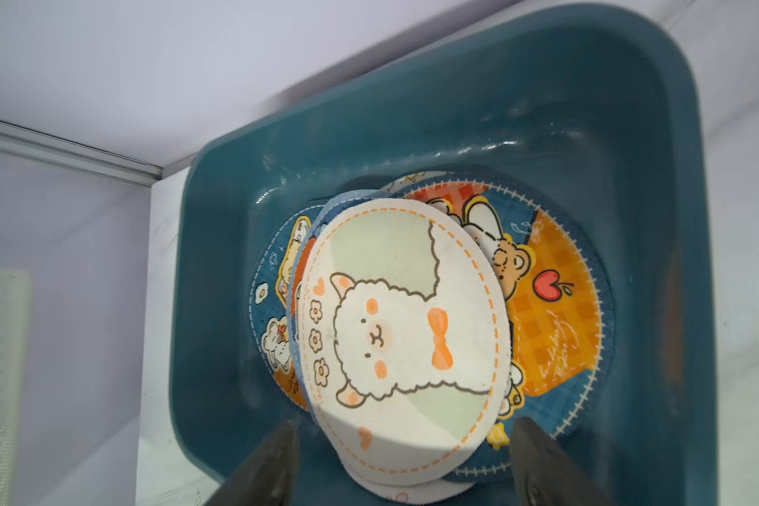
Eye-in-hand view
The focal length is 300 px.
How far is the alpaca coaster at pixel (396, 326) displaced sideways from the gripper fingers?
left: 0.4 centimetres
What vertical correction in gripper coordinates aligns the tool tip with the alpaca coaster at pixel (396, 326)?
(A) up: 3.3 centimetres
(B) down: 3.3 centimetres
(B)
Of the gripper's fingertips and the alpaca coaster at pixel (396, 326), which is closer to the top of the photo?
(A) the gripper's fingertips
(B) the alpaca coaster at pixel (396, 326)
(B)
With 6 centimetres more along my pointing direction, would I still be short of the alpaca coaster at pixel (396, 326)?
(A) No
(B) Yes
(B)
